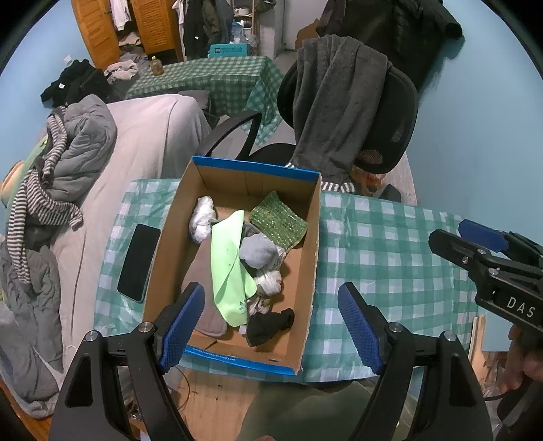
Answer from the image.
distance from the surface at [199, 229] to the surface at [362, 104]: 555 mm.
nearer the camera, the surface at [134, 352] or the surface at [362, 104]: The surface at [134, 352].
camera range to the surface at [171, 246]: 313 mm.
range to the surface at [437, 200]: 622 mm.
the surface at [394, 190] z distance from camera: 542 mm.
